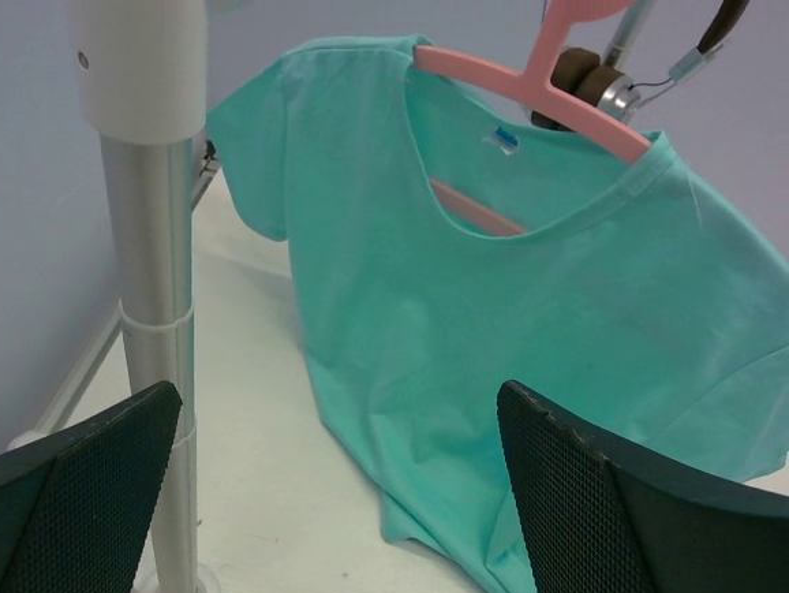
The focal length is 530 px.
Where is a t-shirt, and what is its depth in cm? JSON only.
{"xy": [635, 306], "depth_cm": 34.3}
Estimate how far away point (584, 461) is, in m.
0.099
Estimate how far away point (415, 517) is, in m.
0.450
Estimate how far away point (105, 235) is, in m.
0.562
